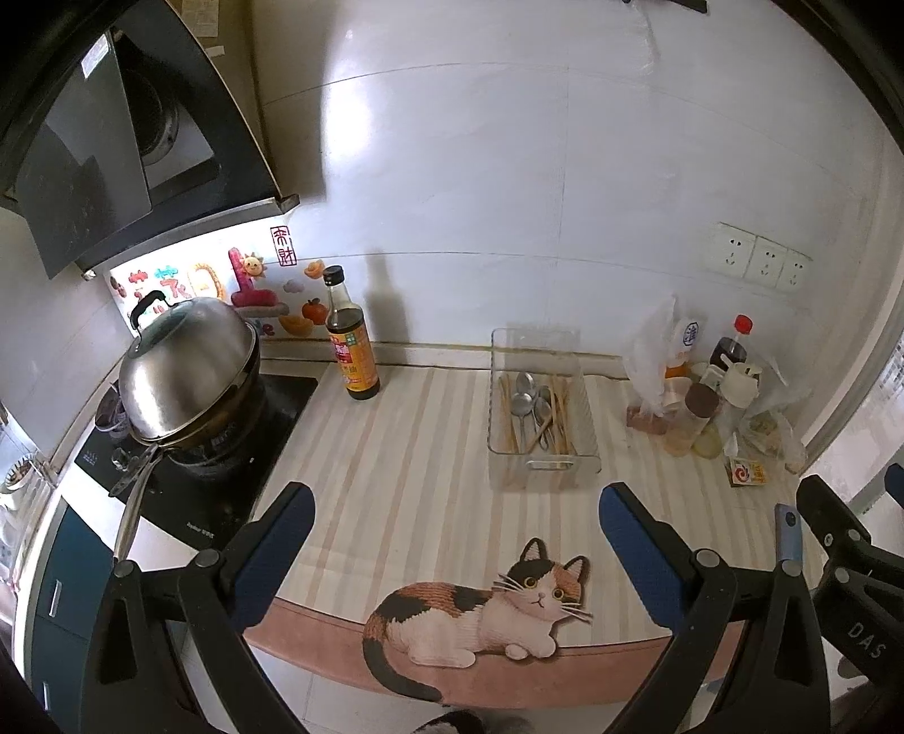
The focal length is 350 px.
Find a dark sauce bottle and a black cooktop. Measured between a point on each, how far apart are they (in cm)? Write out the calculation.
Dark sauce bottle: pixel (346, 327), depth ≈ 48.8 cm
Black cooktop: pixel (202, 513), depth ≈ 40.7 cm
Difference across the image ≈ 37.1 cm
Depth difference = 48.8 − 40.7 = 8.1 cm
Distance = √(difference across the image² + depth difference²) = √(37.1² + 8.1²) = 38.0 cm
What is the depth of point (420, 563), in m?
0.386
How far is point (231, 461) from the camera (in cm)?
47.0
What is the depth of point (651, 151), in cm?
33.8
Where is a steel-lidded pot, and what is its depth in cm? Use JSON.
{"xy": [180, 365], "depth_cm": 37.6}
